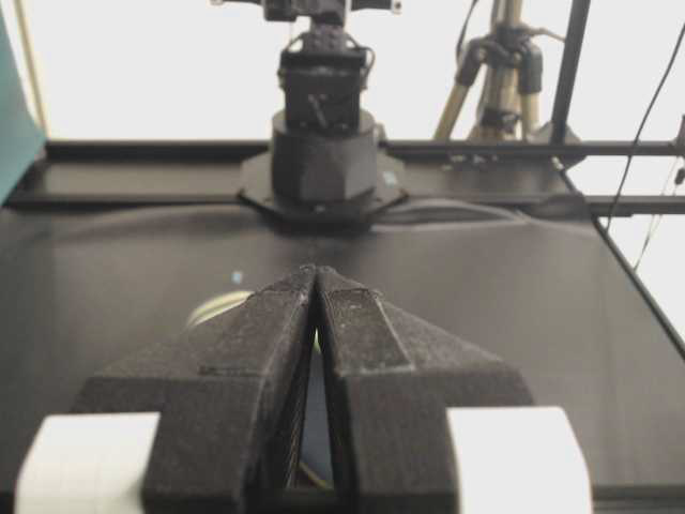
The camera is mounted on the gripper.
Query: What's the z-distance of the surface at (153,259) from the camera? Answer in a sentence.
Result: It's about 0.701 m away.
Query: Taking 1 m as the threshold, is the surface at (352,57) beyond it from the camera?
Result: No.
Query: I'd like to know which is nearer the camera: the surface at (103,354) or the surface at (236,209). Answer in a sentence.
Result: It looks like the surface at (103,354) is nearer.
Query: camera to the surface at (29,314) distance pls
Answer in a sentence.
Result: I'd estimate 0.617 m.
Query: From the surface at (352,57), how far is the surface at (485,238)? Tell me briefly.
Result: Close to 0.243 m.
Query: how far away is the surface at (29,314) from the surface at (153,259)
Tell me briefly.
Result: Approximately 0.134 m.
